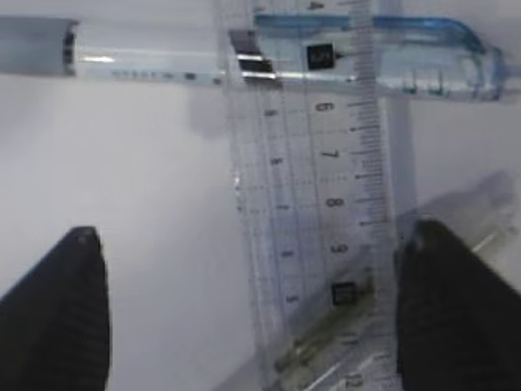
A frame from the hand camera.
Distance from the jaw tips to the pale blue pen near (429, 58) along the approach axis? 0.038 metres
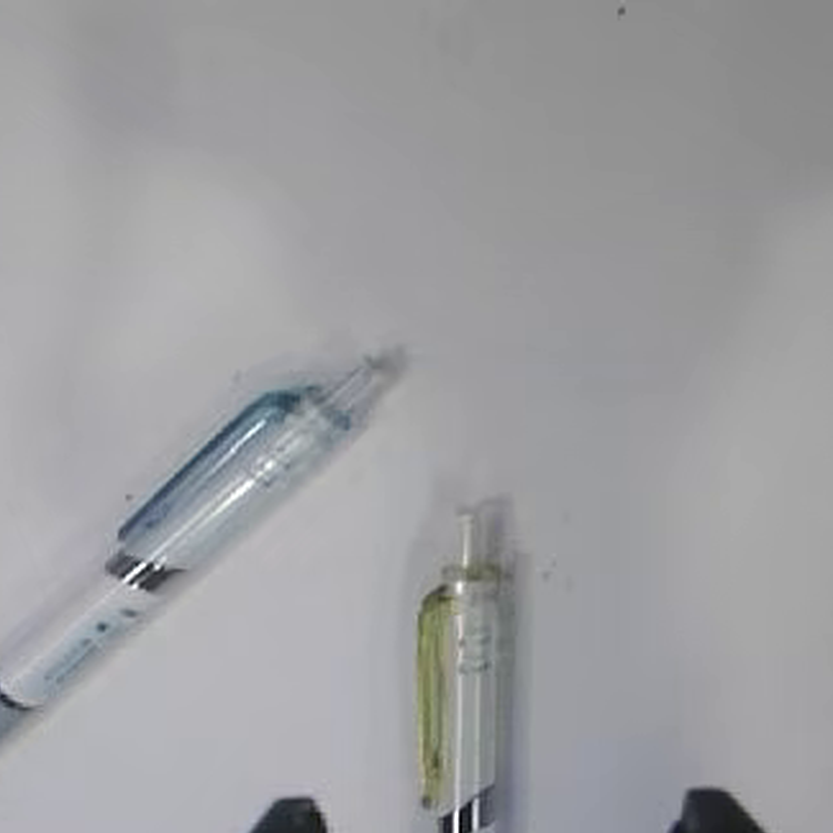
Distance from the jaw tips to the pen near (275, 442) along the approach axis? 0.119 metres
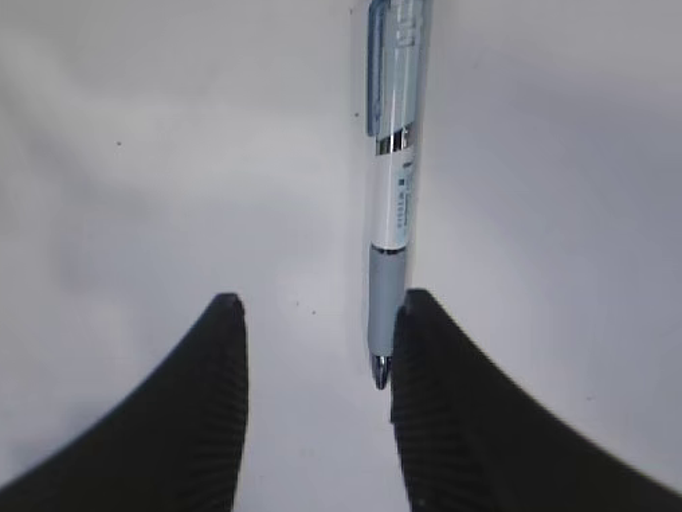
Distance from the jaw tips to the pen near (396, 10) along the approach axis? 0.087 metres
